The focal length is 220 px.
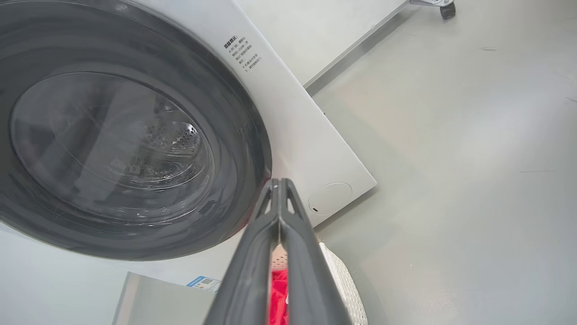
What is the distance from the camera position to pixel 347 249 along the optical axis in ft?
1.665

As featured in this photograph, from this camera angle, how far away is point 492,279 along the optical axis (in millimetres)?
326

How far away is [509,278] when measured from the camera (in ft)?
1.031

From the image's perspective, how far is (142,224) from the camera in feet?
1.444

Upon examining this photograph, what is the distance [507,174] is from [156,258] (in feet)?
2.353

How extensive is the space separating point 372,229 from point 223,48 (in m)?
0.451

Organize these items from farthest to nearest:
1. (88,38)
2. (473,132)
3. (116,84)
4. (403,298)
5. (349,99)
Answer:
(349,99), (473,132), (403,298), (116,84), (88,38)

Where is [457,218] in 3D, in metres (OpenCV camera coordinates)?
(0.317, 0.073, 0.407)

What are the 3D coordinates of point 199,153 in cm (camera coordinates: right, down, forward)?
(-15.9, -4.7, 39.4)

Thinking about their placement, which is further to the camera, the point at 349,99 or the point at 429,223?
the point at 349,99

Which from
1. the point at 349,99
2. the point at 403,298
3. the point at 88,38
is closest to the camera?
the point at 88,38

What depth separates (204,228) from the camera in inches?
17.19

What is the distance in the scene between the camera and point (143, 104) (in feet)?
1.066

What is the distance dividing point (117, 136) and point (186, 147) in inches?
4.24

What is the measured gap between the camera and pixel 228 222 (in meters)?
0.435

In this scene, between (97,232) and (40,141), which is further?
(97,232)

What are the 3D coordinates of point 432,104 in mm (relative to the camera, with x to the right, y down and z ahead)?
(393, -206, 596)

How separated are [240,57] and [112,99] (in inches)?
7.66

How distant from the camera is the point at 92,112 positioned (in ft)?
1.049

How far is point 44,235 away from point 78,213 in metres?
0.071

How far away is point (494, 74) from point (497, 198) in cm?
35.3

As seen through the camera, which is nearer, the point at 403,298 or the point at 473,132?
the point at 403,298

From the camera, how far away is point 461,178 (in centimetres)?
44.5
